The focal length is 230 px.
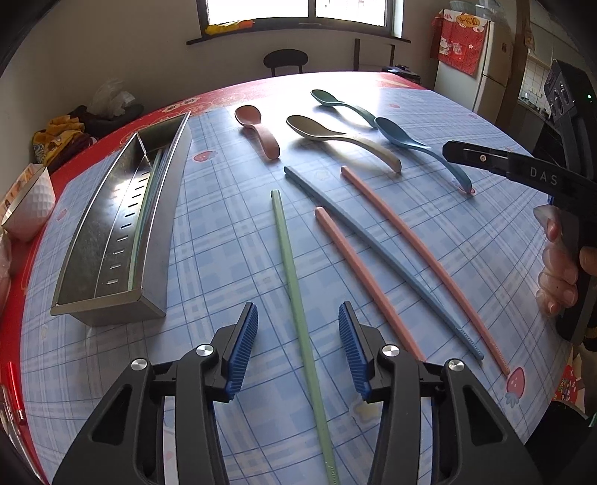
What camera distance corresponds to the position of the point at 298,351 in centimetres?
11.7

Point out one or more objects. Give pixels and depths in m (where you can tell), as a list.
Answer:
- green chopstick (297, 291): 0.137 m
- steel utensil tray (115, 231): 0.178 m
- blue chopstick (384, 252): 0.148 m
- white bowl (32, 209)
- chair (285, 61): 0.950 m
- fridge (481, 67)

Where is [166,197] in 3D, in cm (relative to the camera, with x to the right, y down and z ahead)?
(-10.6, -4.1, 16.2)

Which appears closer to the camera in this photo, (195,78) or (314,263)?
(314,263)

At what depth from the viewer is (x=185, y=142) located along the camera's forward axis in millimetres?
239

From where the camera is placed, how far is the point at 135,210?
194 mm

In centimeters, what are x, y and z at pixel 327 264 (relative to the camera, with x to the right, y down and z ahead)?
(2.0, 1.1, 15.0)

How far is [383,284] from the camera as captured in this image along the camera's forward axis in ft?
0.46

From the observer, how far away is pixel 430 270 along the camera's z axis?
14.2 centimetres

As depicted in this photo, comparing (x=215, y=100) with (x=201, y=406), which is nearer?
(x=201, y=406)

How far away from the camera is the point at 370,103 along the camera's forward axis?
34.9 centimetres

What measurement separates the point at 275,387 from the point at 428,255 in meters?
0.13

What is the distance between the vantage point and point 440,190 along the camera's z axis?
19.5 cm

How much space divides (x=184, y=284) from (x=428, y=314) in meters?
0.16

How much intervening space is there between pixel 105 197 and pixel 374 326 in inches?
10.51

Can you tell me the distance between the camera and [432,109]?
0.36 meters

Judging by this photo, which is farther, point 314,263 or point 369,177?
point 369,177

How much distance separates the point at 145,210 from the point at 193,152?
0.11 metres
